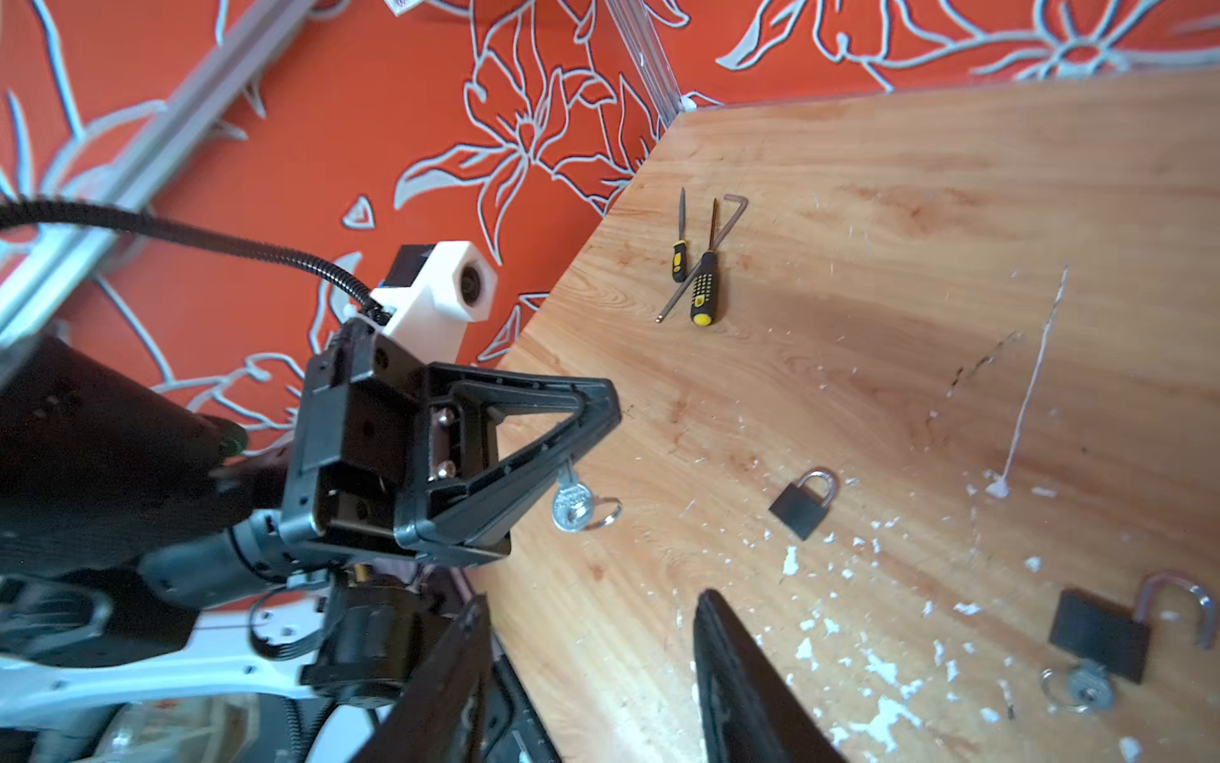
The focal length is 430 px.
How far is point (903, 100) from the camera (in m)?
0.480
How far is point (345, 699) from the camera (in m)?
0.339
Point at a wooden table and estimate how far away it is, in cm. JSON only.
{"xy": [859, 198], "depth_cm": 45.0}
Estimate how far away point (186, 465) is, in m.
0.157
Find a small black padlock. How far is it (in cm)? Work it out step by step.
Pixel: (805, 503)
Edge pixels: (786, 525), (831, 472)
Span in pixels = sqrt((831 - 786)^2 + (525 - 472)^2) = 70 px
True span ≈ 5.4 cm
Distance = focal length * true span / span in pixels = 430 * 5.4 / 70 = 33.2 cm
